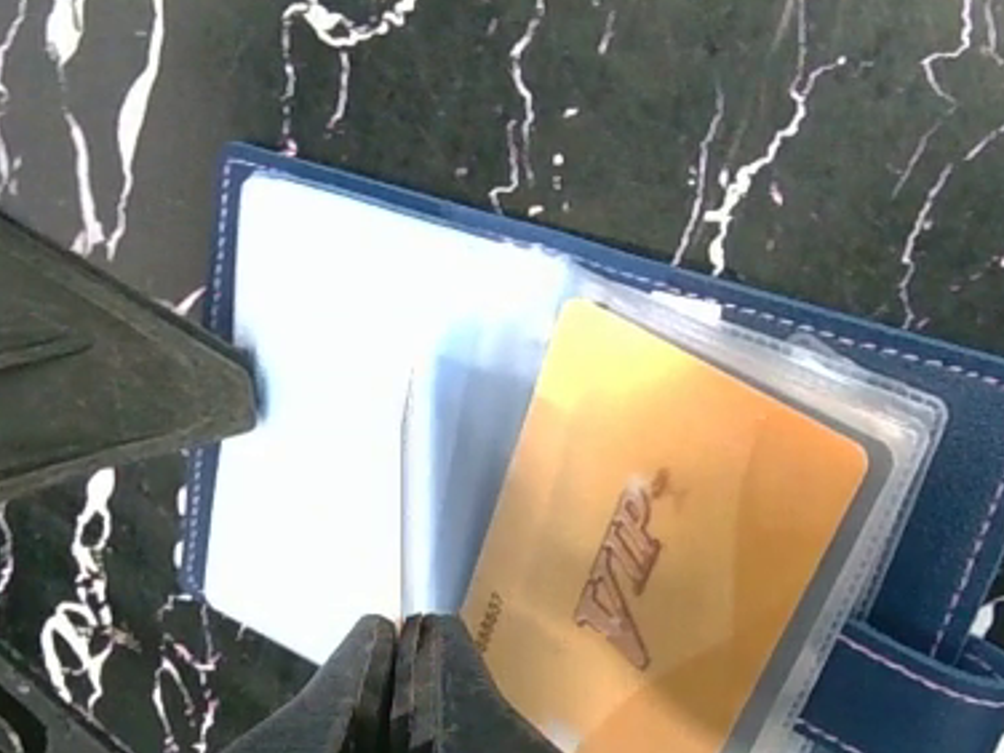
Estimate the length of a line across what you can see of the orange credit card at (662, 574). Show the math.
Real size ≈ 5.3 cm
Edges: (504, 495), (783, 634)
Size in the image = √((783 − 504)² + (634 − 495)²) = 312 px
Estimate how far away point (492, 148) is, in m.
0.178
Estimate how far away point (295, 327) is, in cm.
20.4
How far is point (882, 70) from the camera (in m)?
0.142
